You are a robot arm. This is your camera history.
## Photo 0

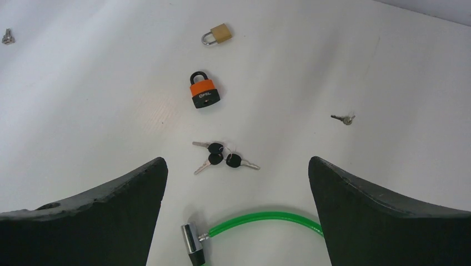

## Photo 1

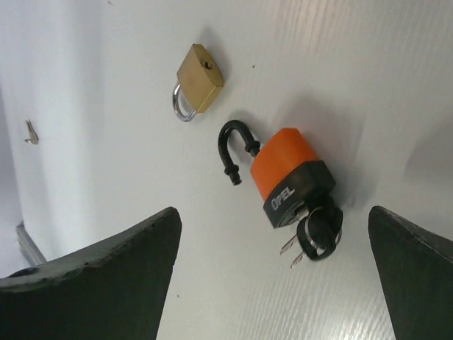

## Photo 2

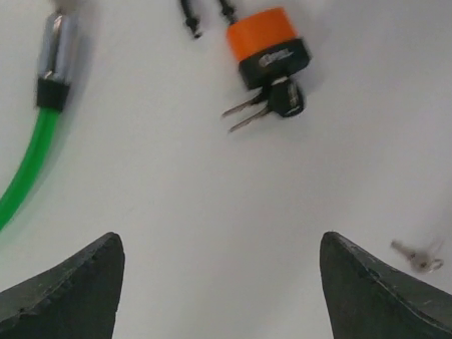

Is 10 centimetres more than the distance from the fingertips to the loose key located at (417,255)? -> no
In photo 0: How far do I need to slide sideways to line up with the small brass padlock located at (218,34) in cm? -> 3.6 centimetres to the left
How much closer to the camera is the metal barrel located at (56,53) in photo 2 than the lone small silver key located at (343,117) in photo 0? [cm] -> 13.5 centimetres
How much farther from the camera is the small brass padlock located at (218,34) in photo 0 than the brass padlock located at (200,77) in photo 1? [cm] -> 25.2 centimetres
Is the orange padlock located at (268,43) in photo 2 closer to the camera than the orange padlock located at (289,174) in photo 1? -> no
